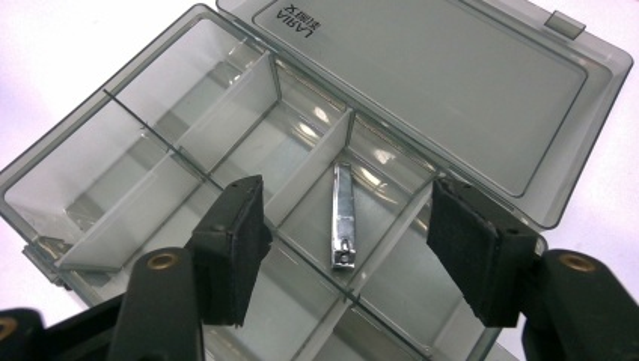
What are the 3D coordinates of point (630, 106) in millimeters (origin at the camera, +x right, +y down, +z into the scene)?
(182, -43, 190)

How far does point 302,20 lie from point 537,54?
147 millimetres

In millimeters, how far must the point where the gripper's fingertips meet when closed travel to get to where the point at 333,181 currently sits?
65

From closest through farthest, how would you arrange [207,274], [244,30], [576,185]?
1. [207,274]
2. [244,30]
3. [576,185]

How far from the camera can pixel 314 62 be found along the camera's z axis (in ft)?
0.647

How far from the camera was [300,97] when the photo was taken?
192 millimetres

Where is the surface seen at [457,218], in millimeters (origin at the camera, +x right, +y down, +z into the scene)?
(35, 10, 84)

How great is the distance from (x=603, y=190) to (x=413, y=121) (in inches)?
4.23

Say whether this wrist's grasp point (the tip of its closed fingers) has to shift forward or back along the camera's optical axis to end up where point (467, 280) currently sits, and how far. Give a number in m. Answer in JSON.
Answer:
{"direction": "back", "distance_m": 0.033}

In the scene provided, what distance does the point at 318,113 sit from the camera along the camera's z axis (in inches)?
7.45

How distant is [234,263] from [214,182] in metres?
0.110

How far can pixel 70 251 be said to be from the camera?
12.4 centimetres

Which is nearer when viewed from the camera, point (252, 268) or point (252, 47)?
point (252, 268)

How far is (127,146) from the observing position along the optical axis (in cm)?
18.2

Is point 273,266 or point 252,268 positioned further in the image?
point 273,266

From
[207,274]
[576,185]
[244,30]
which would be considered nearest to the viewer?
[207,274]

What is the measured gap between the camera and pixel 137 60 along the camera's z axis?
15.6 cm

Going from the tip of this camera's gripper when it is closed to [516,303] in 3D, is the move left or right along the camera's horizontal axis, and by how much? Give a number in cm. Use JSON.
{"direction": "right", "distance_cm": 3.4}

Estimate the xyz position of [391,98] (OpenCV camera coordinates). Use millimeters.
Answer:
(43, -48, 193)

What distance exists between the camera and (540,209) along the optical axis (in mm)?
172

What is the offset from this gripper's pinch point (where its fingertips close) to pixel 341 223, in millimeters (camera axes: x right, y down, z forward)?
(2, 15, 52)

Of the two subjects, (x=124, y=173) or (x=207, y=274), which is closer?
(x=207, y=274)

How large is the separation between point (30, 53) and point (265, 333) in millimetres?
225

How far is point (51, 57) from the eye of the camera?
0.670 ft

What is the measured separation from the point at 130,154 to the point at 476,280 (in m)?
0.183

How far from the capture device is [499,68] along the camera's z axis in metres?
0.199

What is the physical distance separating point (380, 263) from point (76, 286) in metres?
0.130
